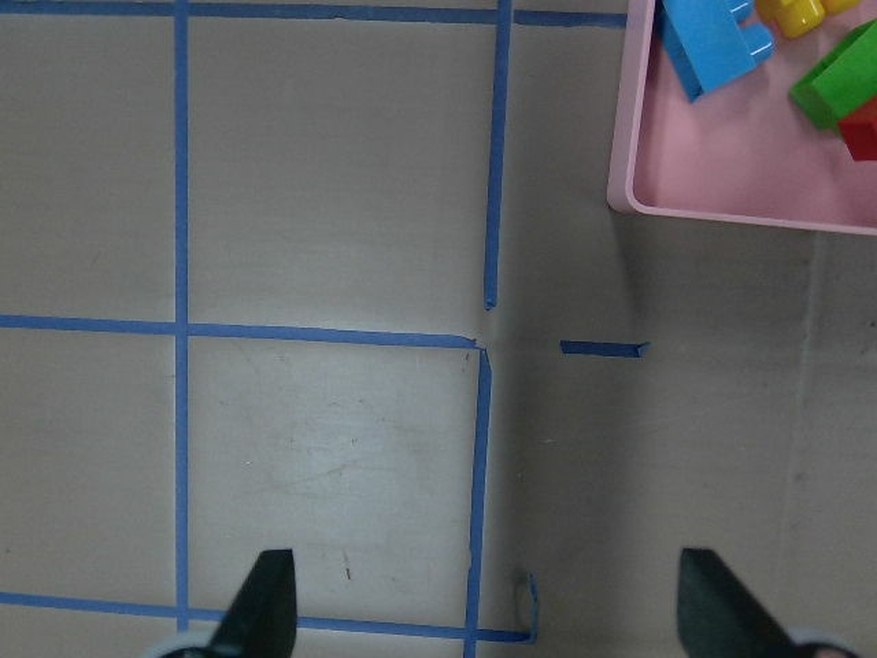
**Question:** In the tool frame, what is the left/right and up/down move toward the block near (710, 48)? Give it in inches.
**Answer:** 6.4 inches right and 8.4 inches up

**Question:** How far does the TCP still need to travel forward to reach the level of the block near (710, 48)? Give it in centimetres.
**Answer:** About 28.9 centimetres

